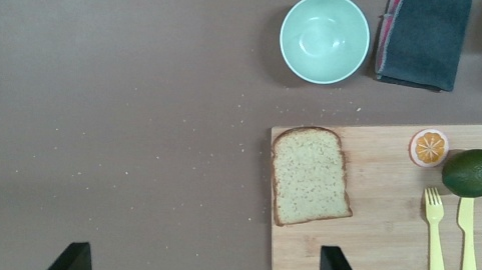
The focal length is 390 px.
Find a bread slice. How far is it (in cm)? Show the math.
Pixel: (309, 172)
Edges: (301, 127), (313, 219)
Span in the image = sqrt((313 - 301)**2 + (219 - 127)**2) = 93 px
Actual span ~ 14.0 cm
Distance from the camera = focal length * actual span / span in the image = 390 * 14.0 / 93 = 58.7 cm
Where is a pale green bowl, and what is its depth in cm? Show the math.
Pixel: (325, 36)
Edges: (292, 70), (356, 7)
Span in the image = sqrt((356 - 292)**2 + (70 - 7)**2) = 90 px
Actual span ~ 11.8 cm
Distance from the camera = focal length * actual span / span in the image = 390 * 11.8 / 90 = 51.1 cm
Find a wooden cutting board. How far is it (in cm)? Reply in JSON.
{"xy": [383, 241], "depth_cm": 59.3}
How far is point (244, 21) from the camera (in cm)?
56.7
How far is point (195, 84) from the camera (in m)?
0.580
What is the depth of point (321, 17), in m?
0.544
